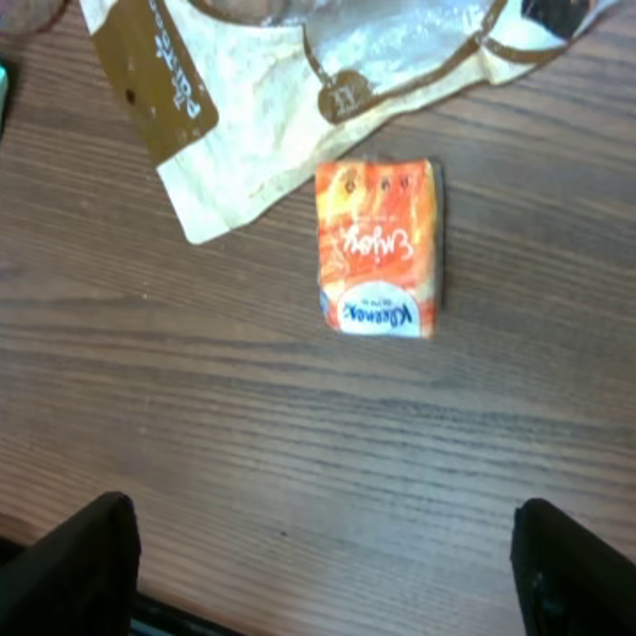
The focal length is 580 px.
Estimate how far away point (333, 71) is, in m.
0.235
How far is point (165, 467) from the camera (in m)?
0.344
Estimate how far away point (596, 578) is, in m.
0.066
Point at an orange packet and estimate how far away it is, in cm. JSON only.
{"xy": [377, 196], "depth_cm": 23.9}
